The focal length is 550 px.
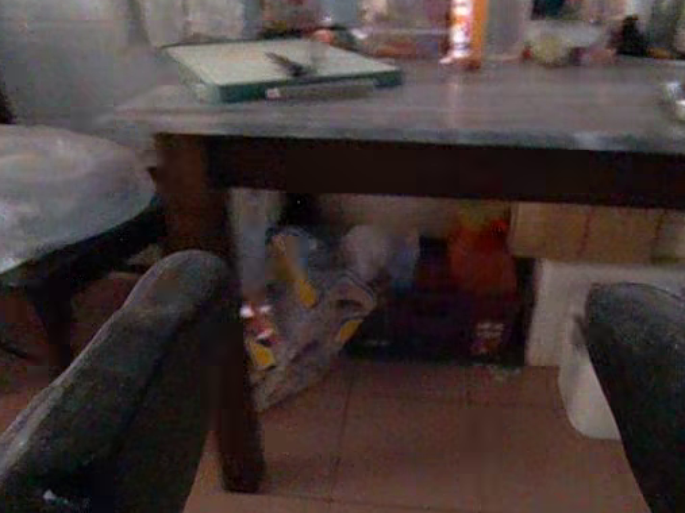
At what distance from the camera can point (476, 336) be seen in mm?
1247

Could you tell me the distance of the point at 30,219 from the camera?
2.915 feet

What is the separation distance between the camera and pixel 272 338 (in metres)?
1.143

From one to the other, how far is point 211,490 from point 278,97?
71.0 centimetres

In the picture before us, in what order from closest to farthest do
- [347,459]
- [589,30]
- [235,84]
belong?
[235,84] < [589,30] < [347,459]

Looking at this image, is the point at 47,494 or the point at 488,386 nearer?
the point at 47,494

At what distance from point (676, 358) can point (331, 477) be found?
1020 millimetres

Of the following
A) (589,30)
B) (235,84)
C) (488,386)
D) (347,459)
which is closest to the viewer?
(235,84)

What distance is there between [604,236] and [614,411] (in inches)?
43.49

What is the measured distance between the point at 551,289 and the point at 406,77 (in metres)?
0.570

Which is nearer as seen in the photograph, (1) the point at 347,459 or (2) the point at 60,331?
(2) the point at 60,331

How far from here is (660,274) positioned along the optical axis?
3.485 feet

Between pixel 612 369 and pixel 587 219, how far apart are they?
1.076 meters

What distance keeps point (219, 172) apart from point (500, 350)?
85.4 cm

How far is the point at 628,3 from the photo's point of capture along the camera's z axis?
0.989 metres

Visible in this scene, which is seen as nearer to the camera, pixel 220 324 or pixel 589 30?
pixel 220 324

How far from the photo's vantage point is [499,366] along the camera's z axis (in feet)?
4.120

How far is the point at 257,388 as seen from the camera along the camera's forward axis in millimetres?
1129

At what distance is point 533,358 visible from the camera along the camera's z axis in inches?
48.32

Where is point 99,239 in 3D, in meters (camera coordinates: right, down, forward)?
(-0.407, -0.029, 0.947)

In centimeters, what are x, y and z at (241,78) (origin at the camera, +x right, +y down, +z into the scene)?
(-12.5, -22.0, 68.9)

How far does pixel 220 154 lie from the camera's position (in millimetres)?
642

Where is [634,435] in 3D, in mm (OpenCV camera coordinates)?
(45, 28, 82)
